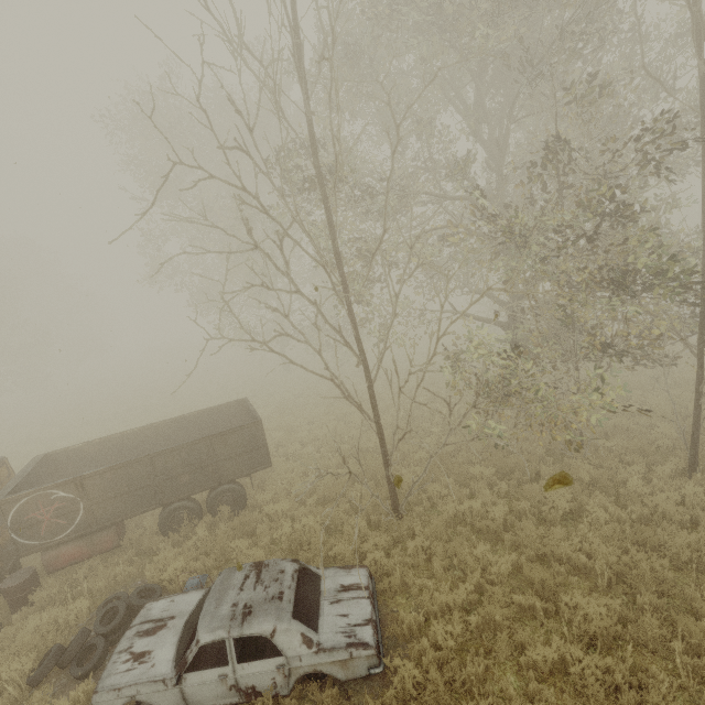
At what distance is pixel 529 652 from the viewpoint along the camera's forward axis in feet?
16.6

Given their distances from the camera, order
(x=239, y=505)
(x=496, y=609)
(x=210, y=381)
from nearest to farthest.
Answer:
(x=496, y=609)
(x=239, y=505)
(x=210, y=381)

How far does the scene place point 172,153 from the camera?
55.5 feet

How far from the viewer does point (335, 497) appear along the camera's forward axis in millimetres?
9453

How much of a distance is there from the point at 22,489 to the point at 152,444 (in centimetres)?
318

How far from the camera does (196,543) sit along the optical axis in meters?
8.67

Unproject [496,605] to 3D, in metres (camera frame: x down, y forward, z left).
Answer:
(4.23, 5.89, -2.40)

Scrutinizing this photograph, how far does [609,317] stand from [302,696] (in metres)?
8.96

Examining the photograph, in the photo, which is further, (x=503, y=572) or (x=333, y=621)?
(x=503, y=572)

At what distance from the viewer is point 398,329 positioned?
34031 millimetres

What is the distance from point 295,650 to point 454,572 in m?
3.42

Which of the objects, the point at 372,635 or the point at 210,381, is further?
the point at 210,381

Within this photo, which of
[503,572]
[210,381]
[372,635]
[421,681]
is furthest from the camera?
[210,381]

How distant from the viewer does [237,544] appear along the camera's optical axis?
324 inches

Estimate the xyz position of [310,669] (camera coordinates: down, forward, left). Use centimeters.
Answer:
(463, 515, 62)

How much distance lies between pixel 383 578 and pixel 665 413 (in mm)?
9888

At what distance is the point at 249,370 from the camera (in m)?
27.9

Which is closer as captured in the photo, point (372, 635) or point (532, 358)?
point (372, 635)

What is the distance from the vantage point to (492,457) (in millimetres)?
10219

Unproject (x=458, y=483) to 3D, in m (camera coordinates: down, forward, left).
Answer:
(3.57, 9.63, -2.90)

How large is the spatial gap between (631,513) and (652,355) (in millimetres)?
4743

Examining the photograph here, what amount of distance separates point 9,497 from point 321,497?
7.07 m

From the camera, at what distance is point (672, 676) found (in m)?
4.55
